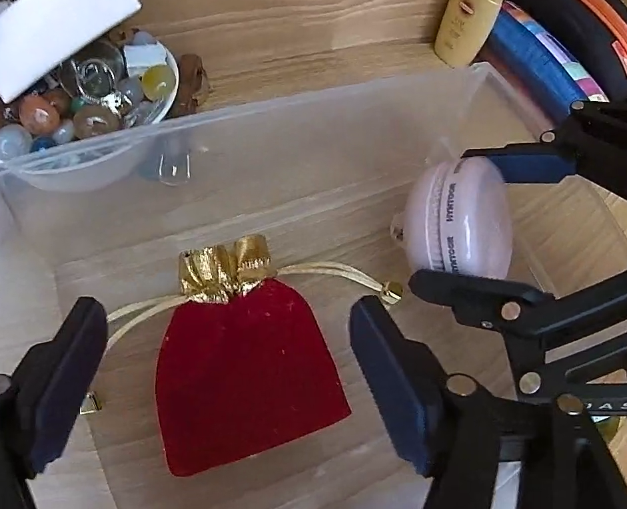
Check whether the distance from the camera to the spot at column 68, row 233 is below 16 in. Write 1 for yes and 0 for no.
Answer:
1
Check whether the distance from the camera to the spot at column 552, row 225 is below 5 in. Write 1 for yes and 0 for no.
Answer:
0
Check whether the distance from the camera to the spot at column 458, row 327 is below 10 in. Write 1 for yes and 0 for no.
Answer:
1
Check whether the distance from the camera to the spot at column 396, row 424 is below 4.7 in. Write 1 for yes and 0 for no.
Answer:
1
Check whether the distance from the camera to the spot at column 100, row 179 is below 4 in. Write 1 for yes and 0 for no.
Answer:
0
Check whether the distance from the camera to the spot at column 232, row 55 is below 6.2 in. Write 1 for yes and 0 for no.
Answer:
0
